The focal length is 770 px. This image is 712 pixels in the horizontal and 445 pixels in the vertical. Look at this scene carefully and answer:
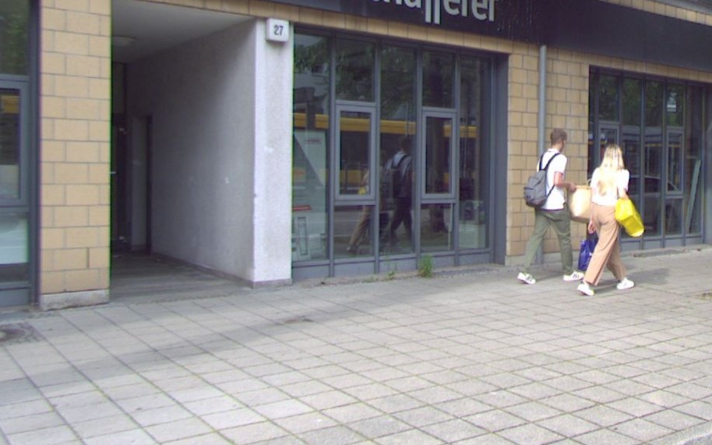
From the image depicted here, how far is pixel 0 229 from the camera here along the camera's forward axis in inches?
330

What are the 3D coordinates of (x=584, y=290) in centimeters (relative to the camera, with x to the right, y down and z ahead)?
(260, 75, 857)

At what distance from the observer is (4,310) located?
317 inches

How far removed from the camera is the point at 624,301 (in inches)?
315

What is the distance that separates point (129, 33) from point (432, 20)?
154 inches

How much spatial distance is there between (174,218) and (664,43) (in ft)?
26.6

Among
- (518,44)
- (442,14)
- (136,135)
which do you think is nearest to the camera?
(442,14)

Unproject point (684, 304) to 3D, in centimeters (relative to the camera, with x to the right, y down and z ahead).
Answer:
(348, 85, 781)

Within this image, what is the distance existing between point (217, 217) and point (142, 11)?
2524mm

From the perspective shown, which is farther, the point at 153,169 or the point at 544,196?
the point at 153,169

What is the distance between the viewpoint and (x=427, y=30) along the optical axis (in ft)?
32.7

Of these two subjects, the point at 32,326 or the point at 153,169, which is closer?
the point at 32,326

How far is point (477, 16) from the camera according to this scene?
10206mm

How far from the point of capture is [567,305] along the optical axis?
7.91 m

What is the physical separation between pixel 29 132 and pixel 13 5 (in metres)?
1.71

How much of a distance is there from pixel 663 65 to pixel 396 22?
17.7 feet

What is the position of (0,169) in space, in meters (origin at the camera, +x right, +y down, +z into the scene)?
(-3.65, -0.55, 8.95)

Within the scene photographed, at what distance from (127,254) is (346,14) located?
5.55 meters

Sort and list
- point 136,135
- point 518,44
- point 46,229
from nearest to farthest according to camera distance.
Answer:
point 46,229
point 518,44
point 136,135

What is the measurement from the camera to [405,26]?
9815 millimetres

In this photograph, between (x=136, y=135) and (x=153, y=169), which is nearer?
(x=153, y=169)

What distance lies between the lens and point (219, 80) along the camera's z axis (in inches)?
393

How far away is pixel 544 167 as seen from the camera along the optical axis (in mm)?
9364
